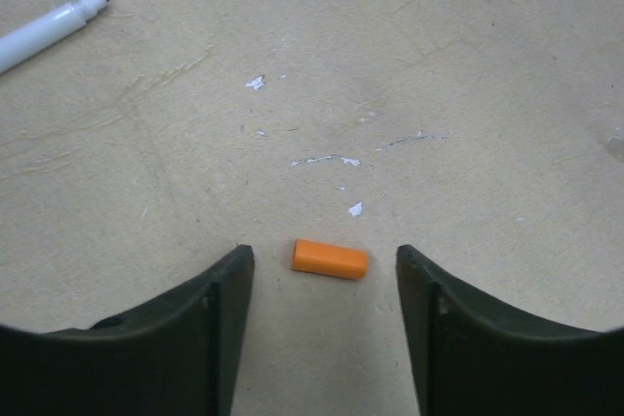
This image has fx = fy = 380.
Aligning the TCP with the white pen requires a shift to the left.
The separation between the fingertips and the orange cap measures 4 mm.
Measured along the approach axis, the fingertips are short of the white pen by 66 mm.
